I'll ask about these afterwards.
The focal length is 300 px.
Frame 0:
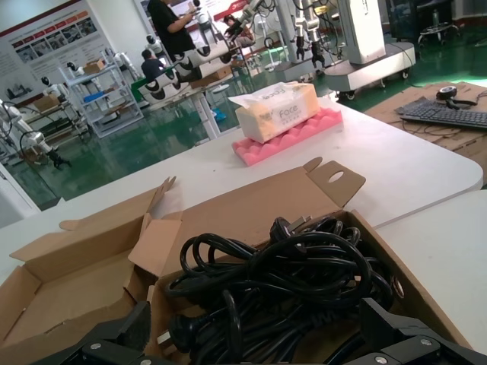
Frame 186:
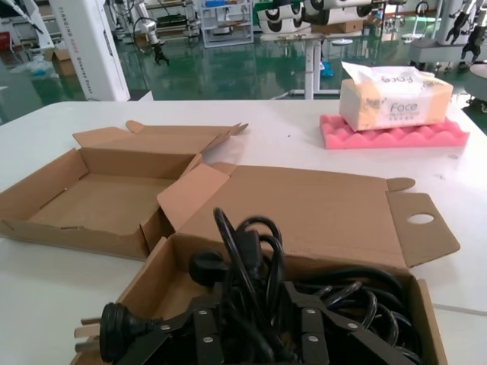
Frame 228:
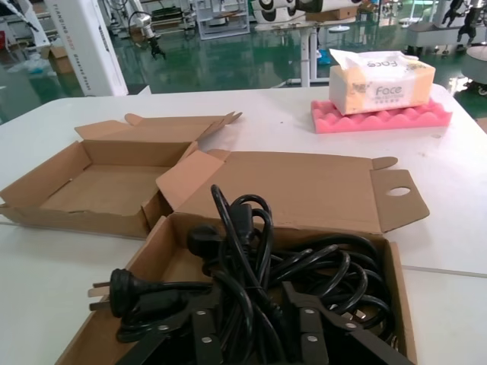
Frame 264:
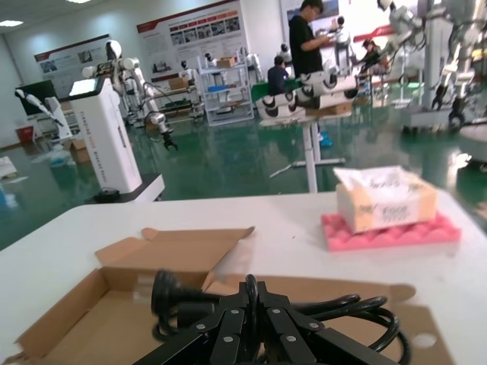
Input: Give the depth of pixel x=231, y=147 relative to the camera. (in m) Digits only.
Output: 4.20
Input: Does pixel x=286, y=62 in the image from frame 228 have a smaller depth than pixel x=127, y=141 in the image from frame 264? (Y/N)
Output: N
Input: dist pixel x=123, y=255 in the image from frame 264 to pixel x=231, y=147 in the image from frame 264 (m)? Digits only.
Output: 3.65
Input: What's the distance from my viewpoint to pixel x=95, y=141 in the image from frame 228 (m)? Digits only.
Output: 0.54
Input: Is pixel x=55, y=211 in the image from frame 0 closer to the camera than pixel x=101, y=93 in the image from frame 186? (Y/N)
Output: Y
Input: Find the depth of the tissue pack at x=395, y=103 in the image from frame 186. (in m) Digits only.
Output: 0.48
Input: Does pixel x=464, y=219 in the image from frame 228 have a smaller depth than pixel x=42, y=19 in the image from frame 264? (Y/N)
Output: Y
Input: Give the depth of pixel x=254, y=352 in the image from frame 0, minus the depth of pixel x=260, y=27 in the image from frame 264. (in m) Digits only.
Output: -5.08
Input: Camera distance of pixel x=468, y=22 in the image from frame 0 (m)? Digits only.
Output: 2.80
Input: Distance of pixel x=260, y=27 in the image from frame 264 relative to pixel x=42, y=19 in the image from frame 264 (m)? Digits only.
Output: 3.85
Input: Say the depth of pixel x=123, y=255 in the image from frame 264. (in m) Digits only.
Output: 0.62
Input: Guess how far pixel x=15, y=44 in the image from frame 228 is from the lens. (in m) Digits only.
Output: 5.33
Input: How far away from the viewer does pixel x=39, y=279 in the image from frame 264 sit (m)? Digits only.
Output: 0.66
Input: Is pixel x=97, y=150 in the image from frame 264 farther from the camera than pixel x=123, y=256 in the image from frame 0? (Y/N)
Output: Y
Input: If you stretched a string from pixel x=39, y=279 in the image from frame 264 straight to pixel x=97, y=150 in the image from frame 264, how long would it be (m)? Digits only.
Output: 1.72
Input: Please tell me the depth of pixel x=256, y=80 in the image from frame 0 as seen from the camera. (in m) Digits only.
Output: 4.34
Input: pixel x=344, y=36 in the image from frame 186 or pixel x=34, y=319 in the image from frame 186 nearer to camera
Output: pixel x=34, y=319 in the image from frame 186
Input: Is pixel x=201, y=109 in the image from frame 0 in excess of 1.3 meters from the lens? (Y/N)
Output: Y
